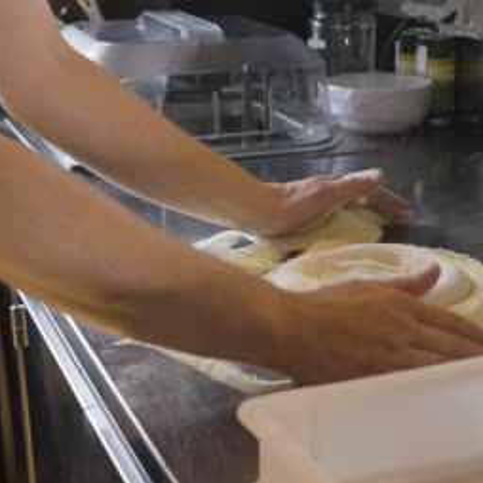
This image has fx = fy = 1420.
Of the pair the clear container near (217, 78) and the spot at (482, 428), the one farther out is the clear container near (217, 78).
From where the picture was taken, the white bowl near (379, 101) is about 2.28 metres away.
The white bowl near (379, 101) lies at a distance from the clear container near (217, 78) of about 0.26 metres.
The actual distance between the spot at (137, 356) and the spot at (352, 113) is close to 0.89 metres.
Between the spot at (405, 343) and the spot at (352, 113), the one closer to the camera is the spot at (405, 343).
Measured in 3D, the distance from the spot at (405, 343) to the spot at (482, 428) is 0.18 metres.
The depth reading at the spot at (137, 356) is 1.52 metres.
